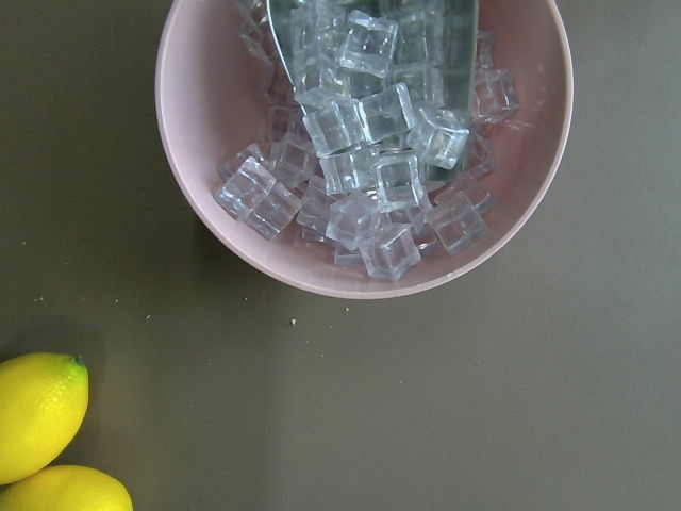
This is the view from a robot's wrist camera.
- point x=520, y=75 further from lens than point x=474, y=320
Reply YES or NO.
- NO.
- Can you tell how far point x=263, y=67 is from the camera (millimetres)? Tell me briefly.
- About 303 millimetres from the camera.
- What's the depth to point x=298, y=310 (millimetres)? Tell me briefly.
- Close to 339 millimetres.
- distance camera point x=216, y=424
Give it in millimetres. Tell me briefly.
- 341 millimetres.
- Where along the depth axis is point x=139, y=226, counting from the camera (millimetres)? Answer in a sentence.
- It's 337 millimetres away.
- how far away is point x=298, y=310 from point x=520, y=75
Give it in millimetres. Tell me briefly.
- About 200 millimetres.
- How far is point x=474, y=320 to point x=139, y=226 (millimetres)? Answer in a sentence.
- The distance is about 238 millimetres.
